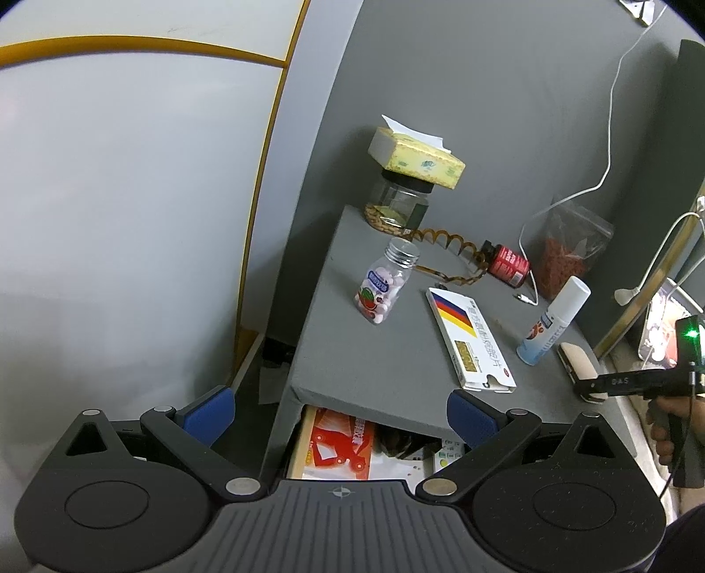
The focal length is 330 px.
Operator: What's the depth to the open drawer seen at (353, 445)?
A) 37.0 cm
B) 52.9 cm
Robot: A) 37.0 cm
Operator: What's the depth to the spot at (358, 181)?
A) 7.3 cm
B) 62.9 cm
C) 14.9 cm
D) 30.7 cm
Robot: B) 62.9 cm
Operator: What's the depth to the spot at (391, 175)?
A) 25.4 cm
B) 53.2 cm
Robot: B) 53.2 cm
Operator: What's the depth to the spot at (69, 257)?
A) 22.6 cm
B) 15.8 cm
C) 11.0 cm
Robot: B) 15.8 cm
